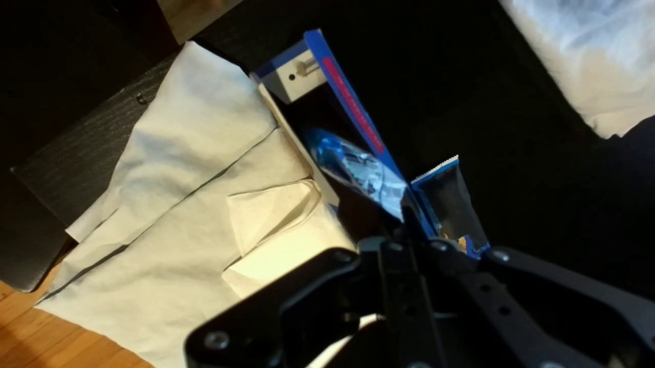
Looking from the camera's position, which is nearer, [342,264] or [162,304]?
[342,264]

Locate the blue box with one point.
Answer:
(353, 101)

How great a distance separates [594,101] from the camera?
34.7cm

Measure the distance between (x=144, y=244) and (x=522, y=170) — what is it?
356mm

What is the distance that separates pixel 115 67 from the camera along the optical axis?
311 millimetres

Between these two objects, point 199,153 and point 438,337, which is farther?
point 199,153

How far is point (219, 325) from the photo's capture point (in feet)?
0.299

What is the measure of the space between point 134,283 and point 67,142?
12.9 cm

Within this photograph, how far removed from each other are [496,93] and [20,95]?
1.355 ft

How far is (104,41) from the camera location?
1.025ft

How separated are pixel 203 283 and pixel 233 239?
48 mm

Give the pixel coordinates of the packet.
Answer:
[361,168]

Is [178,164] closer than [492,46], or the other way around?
[178,164]

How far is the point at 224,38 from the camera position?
30.9 cm

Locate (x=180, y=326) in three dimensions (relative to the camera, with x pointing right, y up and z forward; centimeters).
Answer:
(-13.3, -12.6, 33.5)

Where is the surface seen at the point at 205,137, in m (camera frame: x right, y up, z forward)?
(-0.101, 0.040, 0.305)

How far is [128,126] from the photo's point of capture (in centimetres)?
31.2

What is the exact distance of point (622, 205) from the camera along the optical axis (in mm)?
401

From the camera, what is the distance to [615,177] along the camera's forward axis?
0.392 metres
